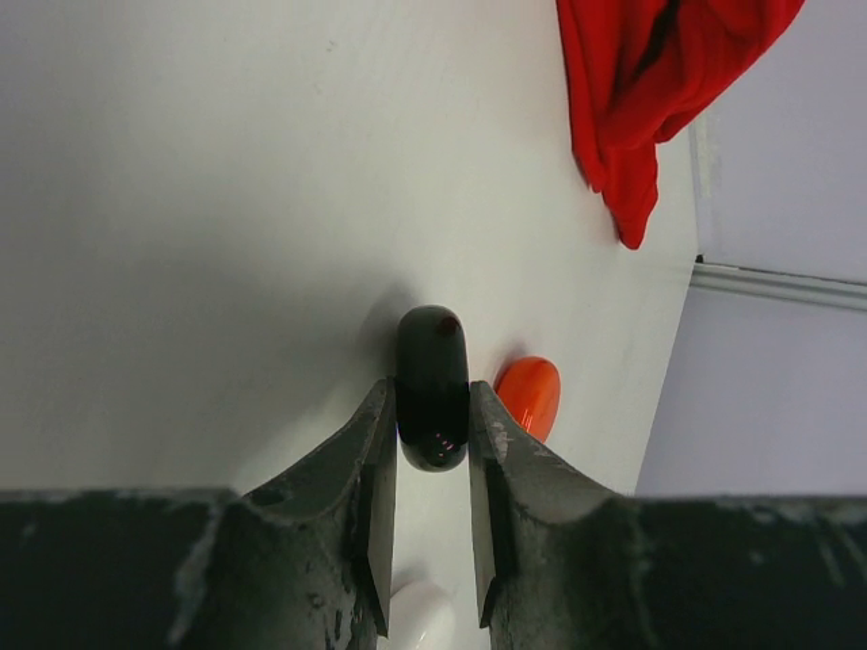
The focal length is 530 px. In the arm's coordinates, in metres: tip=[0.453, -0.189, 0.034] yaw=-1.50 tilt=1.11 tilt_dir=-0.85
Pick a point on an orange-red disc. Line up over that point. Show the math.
Orange-red disc: at (529, 389)
Where the gripper would land: (367, 374)
Offset right in the picture ≈ 0.092 m
Offset up in the picture ≈ -0.037 m
Picture right, in the arm's axes = (cos(yaw), sin(yaw)) = (cos(-1.50), sin(-1.50)) = (0.071, -0.997)
Picture up, in the arm's axes = (-sin(yaw), cos(yaw)) = (0.997, 0.071)
Move = offset right × picture right + offset up × picture up = 0.092 × (0.071, -0.997) + (-0.037) × (0.997, 0.071) = (-0.030, -0.094) m
New position = tip + move = (0.453, -0.189) + (-0.030, -0.094) = (0.423, -0.283) m
Length of the move = √((-0.030)² + (-0.094)²) = 0.099 m
Lined up before the move (within 0.02 m)? 0.099 ≥ 0.02, so no
